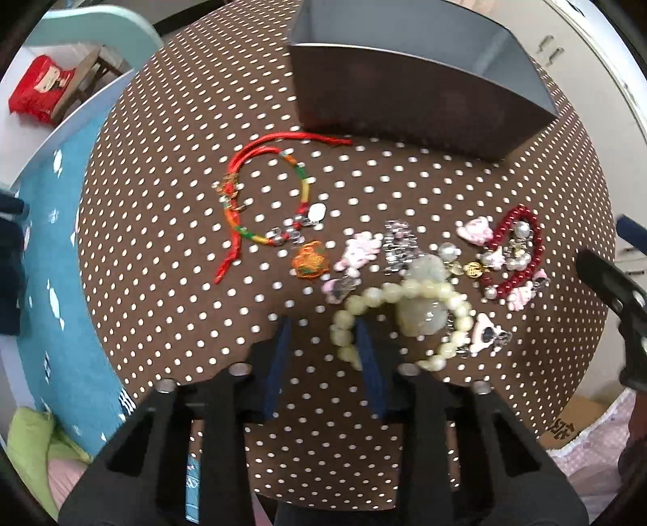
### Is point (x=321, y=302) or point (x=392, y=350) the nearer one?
point (x=392, y=350)

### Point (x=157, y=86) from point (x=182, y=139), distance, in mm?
84

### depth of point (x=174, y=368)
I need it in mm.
119

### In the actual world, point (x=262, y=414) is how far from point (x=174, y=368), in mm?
94

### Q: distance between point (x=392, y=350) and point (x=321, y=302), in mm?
47

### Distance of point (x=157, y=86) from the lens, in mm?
134

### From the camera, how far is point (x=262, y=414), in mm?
60

